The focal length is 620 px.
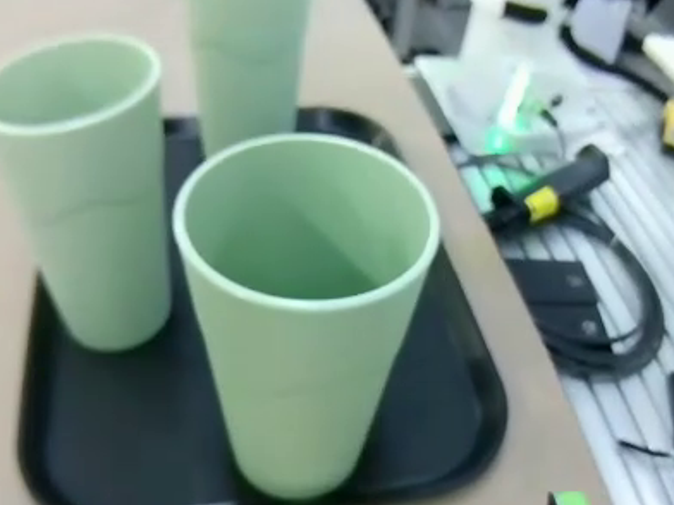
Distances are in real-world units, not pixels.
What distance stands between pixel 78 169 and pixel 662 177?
777 mm

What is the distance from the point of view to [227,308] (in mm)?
182

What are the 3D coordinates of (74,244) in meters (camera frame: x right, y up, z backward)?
(-0.122, 0.005, -0.275)

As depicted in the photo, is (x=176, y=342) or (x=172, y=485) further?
(x=176, y=342)

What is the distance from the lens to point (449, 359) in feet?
1.181

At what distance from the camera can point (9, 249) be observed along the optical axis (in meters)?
0.397

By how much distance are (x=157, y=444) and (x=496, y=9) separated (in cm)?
62.9

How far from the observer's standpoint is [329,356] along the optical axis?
0.194 m

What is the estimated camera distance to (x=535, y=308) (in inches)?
22.73

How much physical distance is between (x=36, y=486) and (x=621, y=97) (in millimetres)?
978

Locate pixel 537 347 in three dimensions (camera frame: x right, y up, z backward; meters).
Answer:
(0.125, -0.058, -0.374)

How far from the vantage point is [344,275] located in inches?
10.52

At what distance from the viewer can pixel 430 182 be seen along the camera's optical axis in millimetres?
476

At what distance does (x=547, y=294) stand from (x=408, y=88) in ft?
0.783

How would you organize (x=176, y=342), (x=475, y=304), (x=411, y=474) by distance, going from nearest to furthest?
(x=411, y=474) < (x=176, y=342) < (x=475, y=304)

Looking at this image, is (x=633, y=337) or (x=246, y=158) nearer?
(x=246, y=158)

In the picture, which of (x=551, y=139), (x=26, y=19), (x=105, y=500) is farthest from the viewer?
(x=551, y=139)

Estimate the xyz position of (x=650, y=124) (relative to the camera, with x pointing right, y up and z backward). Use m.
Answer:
(0.486, 0.208, -0.882)

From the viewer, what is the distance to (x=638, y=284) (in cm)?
62.5

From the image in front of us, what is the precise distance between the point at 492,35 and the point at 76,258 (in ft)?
2.004

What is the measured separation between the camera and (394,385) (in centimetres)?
34.6

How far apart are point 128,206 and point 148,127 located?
38 millimetres

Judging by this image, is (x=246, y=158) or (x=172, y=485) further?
(x=172, y=485)
